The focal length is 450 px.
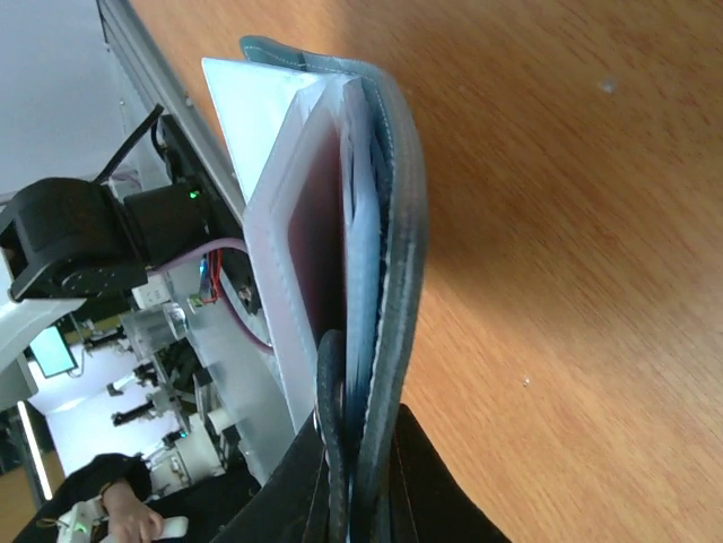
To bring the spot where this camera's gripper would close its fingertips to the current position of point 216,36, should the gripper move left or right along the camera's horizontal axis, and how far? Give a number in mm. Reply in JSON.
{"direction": "left", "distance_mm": 88}

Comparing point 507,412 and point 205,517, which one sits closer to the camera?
point 507,412

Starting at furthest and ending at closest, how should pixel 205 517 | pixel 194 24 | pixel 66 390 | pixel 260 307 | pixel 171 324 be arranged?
pixel 66 390
pixel 205 517
pixel 171 324
pixel 260 307
pixel 194 24

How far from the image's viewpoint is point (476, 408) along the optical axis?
7.32 inches

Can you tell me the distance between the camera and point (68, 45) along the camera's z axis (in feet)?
1.72

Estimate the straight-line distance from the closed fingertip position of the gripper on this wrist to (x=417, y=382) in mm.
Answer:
128

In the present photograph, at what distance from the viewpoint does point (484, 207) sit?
144 mm

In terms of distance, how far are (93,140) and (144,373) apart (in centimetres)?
366.5

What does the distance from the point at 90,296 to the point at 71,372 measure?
3631mm

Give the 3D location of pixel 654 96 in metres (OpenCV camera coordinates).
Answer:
(0.063, -0.037, 0.094)

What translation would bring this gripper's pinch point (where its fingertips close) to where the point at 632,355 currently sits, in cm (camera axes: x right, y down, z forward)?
(7.3, -1.0, 2.4)

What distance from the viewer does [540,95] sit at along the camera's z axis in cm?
11.5

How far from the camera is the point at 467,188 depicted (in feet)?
0.48

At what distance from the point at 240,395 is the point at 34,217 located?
39.2 centimetres

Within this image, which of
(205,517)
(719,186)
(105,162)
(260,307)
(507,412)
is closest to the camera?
(719,186)

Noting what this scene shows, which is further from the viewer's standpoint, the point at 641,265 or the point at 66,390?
the point at 66,390

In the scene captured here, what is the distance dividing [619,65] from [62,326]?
3.72 meters

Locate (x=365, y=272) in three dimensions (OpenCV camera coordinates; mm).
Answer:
(1, 1, 69)

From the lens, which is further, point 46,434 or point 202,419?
point 46,434

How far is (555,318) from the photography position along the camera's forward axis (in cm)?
13.6

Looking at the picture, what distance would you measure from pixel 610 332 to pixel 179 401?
3.25 meters

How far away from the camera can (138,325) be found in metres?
0.76

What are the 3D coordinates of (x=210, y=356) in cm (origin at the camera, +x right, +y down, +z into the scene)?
(-24.1, 14.4, 72.3)

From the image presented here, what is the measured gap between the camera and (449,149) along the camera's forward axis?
0.15 metres

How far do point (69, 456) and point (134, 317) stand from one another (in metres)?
3.41

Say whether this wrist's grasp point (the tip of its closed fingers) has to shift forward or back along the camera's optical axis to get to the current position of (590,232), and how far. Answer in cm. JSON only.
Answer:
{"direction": "forward", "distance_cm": 2.1}

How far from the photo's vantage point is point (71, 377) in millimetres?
3448
